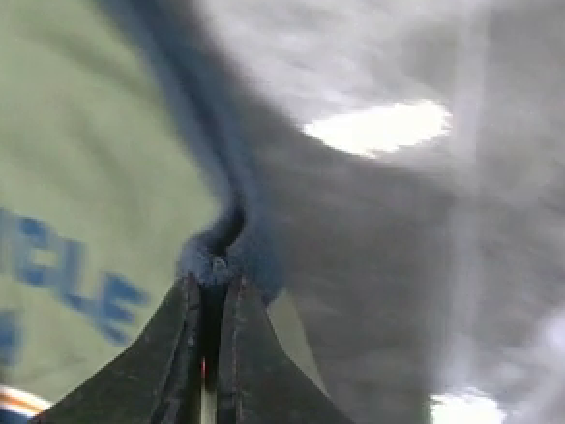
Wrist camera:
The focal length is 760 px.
1. Of the two, point (64, 339) and point (544, 126), which one is farther back?
point (64, 339)
2. Tell me how far into the scene point (360, 43) sits, measured from the camera. Give it in centimetres.
21.9cm
3. camera to point (324, 366) distance pls
Give it in centimetres.
23.9cm
4. How far into the scene is point (349, 159), counting from the camera, in centimetres?
22.6cm
5. What's the z-distance of point (370, 93) from the camera, in centimetres?
22.1cm
6. How far would I have to move to get from point (370, 93) to point (380, 64) in a straight line, in centimetres?
0.9cm
7. is the camera less than 30cm away from point (380, 64)
yes
